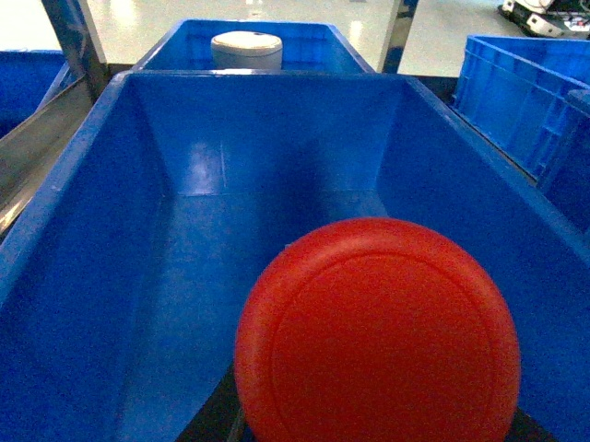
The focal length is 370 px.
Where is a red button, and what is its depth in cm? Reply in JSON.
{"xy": [378, 336], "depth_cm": 6.0}
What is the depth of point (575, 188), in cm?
50.0
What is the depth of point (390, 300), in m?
0.060
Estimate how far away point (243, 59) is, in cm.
71.2
